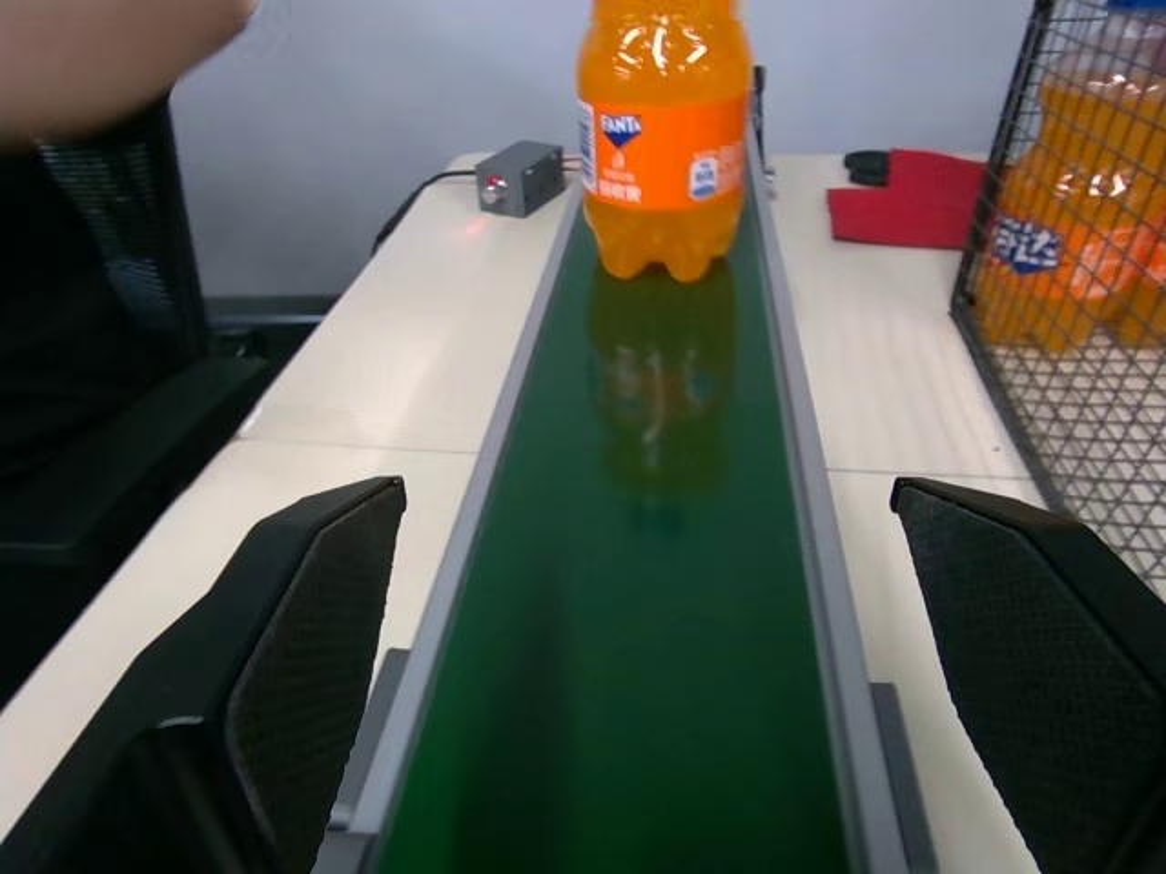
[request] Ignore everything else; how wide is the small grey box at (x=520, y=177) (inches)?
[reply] 2.7 inches
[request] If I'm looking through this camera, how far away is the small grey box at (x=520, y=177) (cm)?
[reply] 52.6 centimetres
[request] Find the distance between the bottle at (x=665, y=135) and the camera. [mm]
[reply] 258 millimetres
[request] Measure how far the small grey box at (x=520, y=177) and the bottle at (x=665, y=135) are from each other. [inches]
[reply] 11.4 inches
